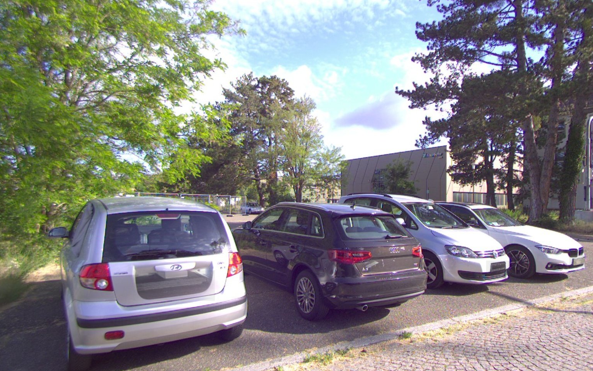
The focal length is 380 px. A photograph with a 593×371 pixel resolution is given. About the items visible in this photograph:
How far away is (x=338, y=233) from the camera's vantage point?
15.2 ft

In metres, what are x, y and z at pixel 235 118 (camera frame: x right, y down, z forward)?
(-7.96, -8.48, 50.51)

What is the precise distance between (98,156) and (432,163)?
5940 cm

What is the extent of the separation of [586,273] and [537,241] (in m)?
1.72

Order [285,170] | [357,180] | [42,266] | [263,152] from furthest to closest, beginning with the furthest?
[357,180] → [285,170] → [263,152] → [42,266]

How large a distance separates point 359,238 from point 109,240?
2.75 meters

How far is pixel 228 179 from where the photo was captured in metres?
47.0

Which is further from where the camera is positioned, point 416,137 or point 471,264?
point 416,137

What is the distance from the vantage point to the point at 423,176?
202 ft

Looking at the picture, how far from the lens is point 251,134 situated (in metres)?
50.4

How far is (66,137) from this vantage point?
653cm

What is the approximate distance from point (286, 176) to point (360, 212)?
1614 inches

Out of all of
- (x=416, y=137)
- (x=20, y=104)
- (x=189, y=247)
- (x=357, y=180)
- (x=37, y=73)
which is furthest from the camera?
(x=357, y=180)

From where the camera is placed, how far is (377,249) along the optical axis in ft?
15.4

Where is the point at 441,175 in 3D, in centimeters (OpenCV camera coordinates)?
(2277, -152, 5876)

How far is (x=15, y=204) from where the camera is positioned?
18.6 feet

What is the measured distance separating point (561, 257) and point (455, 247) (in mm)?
2706

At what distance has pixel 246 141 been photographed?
55677mm

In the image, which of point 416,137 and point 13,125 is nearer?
point 13,125

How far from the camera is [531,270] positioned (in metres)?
8.10

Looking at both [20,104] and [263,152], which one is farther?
[263,152]

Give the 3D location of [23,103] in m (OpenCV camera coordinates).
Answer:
(-3.72, -1.08, 5.36)

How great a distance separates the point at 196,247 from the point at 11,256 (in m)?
4.40
